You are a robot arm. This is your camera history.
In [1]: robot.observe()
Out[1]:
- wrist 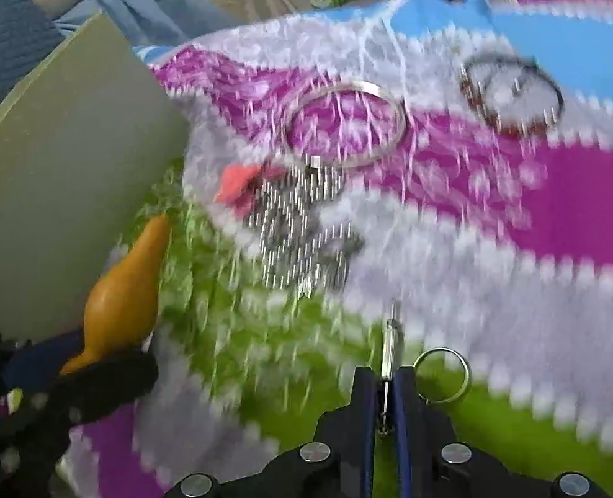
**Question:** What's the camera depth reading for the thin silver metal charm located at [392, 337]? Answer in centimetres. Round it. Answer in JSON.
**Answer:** {"value_cm": 12}

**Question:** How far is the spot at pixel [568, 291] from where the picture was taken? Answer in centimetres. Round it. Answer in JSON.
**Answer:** {"value_cm": 11}

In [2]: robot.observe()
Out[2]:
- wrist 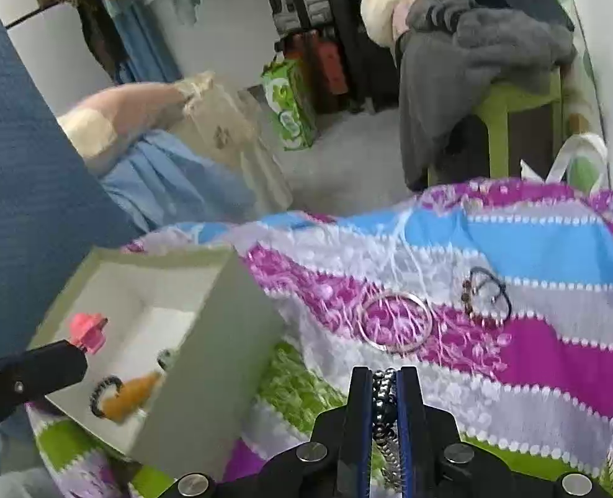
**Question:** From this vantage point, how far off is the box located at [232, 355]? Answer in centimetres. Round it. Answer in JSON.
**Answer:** {"value_cm": 29}

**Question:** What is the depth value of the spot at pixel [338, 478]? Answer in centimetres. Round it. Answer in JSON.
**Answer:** {"value_cm": 7}

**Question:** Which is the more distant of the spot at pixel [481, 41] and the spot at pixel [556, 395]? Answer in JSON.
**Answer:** {"value": "spot at pixel [481, 41]"}

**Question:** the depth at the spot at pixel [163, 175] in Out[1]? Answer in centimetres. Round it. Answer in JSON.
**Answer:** {"value_cm": 22}

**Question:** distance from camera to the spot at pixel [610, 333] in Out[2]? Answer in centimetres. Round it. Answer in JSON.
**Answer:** {"value_cm": 24}

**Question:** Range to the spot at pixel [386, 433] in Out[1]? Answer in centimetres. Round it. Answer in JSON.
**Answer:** {"value_cm": 11}

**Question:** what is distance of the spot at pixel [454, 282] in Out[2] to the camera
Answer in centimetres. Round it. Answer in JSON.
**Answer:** {"value_cm": 33}

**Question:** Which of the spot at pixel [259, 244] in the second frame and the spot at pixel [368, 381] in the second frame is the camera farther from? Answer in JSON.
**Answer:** {"value": "spot at pixel [259, 244] in the second frame"}

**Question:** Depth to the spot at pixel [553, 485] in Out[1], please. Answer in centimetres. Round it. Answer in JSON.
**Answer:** {"value_cm": 5}

